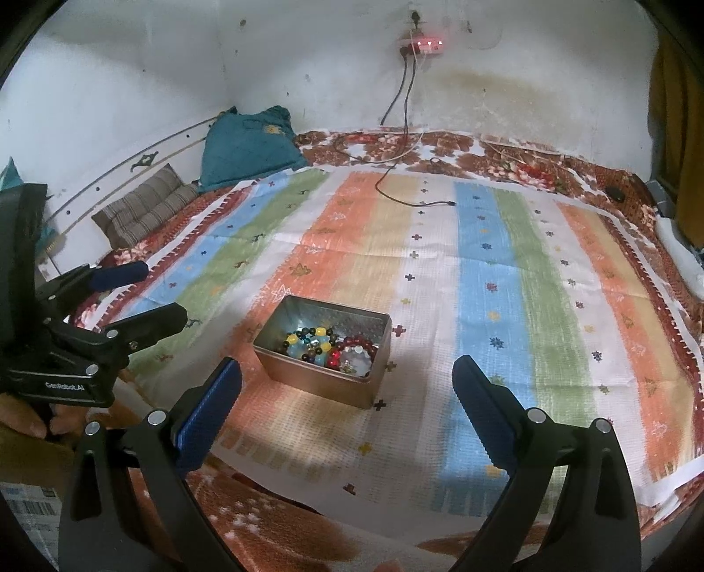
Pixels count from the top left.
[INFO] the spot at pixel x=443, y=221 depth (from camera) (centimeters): 56.5
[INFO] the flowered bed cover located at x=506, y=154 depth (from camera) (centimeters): 80.2
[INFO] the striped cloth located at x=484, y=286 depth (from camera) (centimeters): 41.1
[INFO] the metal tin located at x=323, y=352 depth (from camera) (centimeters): 34.2
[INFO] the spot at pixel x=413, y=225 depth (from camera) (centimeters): 56.2
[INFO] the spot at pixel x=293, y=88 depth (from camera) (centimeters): 99.6
